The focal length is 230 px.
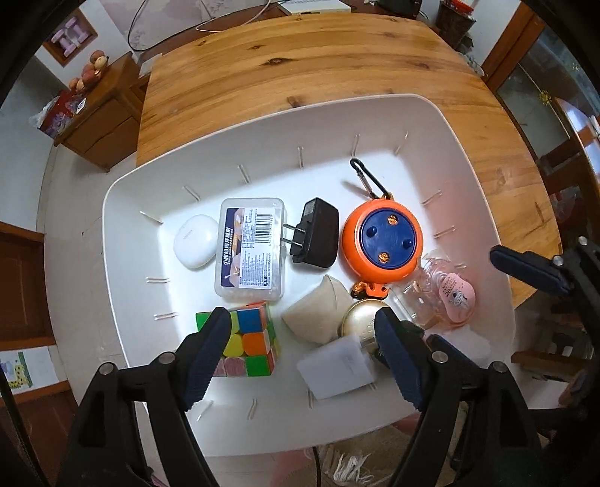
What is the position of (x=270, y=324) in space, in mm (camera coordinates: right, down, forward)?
(-27, 66, 196)

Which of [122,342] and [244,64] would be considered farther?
[244,64]

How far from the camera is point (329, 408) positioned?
16.1 centimetres

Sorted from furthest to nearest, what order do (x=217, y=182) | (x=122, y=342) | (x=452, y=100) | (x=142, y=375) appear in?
(x=452, y=100) → (x=217, y=182) → (x=122, y=342) → (x=142, y=375)

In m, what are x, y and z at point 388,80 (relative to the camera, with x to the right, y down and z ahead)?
(0.129, -0.252, 0.253)

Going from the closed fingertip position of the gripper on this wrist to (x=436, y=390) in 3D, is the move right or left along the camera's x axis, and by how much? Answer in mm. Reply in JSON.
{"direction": "right", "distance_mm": 44}

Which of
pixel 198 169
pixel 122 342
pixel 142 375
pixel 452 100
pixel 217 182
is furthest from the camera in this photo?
pixel 452 100

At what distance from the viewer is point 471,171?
141 mm

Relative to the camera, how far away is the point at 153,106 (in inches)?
10.22

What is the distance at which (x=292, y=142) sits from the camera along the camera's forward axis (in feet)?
0.617

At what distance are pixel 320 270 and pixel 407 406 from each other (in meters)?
0.143

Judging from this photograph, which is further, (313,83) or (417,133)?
(313,83)

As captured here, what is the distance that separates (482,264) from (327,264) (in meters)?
0.142

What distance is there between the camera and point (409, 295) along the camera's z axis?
0.197 metres

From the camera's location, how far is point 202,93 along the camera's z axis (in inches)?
10.13

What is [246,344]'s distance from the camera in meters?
0.157

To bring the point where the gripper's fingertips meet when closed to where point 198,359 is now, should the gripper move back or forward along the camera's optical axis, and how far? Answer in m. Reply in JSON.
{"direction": "back", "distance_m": 0.053}

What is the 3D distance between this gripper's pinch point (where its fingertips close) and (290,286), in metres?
0.085

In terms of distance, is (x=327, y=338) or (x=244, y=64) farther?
(x=244, y=64)

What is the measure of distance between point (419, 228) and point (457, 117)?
0.745 ft

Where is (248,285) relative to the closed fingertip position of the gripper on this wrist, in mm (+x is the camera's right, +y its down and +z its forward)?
(-43, -6, 53)

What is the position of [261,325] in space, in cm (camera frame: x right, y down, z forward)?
(-2.8, 5.4, 15.9)

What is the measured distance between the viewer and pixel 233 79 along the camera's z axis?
0.850 ft

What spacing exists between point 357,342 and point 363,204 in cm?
12.1

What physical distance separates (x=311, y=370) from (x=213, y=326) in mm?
118

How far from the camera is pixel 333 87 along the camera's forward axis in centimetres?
25.1

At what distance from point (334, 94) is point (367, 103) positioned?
0.124 meters
